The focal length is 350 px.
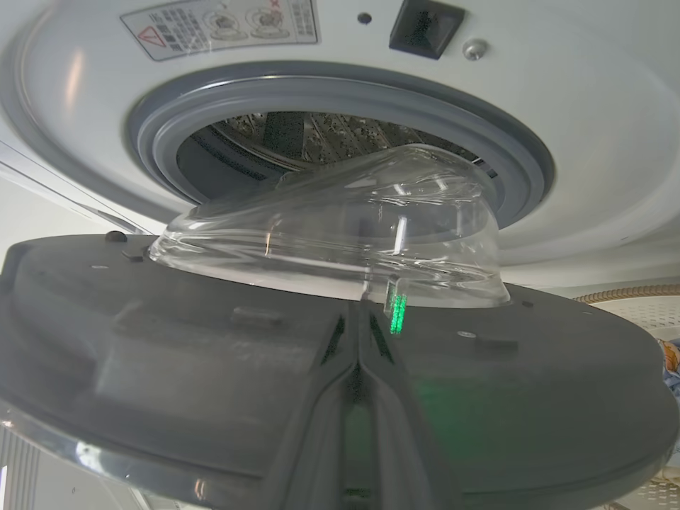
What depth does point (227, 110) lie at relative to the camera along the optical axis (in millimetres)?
169

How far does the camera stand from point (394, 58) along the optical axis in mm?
122

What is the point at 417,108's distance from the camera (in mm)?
148

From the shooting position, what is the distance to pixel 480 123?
153 millimetres

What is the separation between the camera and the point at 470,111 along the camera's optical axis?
14.7 cm

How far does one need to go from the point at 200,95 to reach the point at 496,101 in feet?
0.422

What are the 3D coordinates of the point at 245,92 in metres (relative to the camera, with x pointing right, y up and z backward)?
(-0.042, 0.072, -0.154)

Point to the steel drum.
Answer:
(319, 142)

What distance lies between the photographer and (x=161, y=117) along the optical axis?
0.602 ft

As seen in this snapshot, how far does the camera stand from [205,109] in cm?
17.0

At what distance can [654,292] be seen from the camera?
1.140 ft

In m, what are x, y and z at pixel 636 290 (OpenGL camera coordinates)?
(0.324, -0.038, -0.372)

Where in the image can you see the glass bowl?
(333, 227)
